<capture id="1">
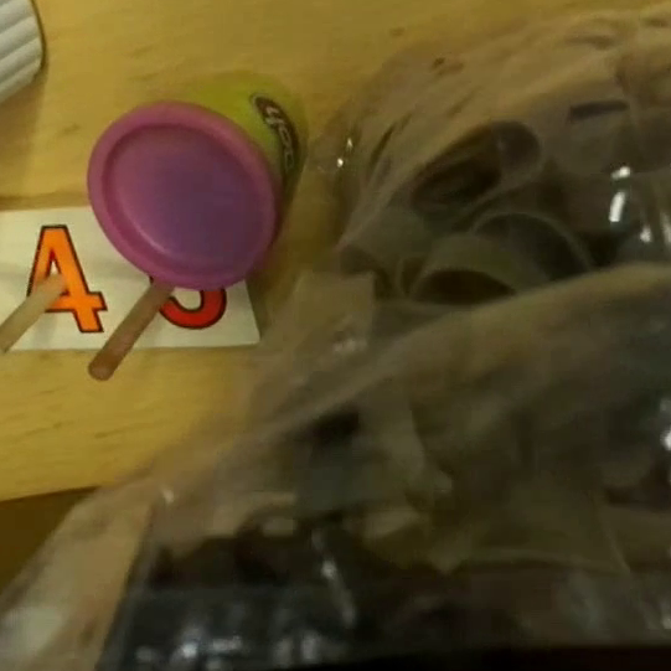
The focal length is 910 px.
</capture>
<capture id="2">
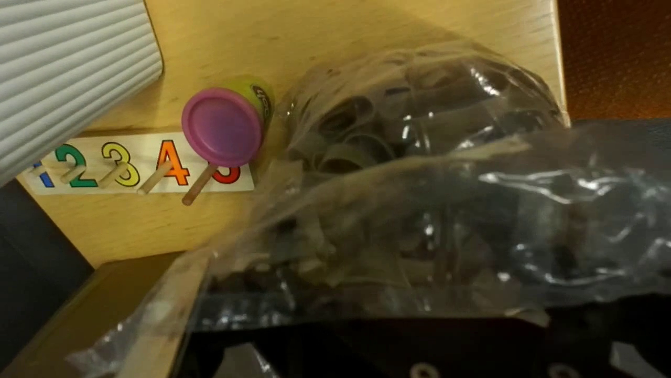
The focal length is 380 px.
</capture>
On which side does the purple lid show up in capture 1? left
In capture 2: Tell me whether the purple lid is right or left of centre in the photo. left
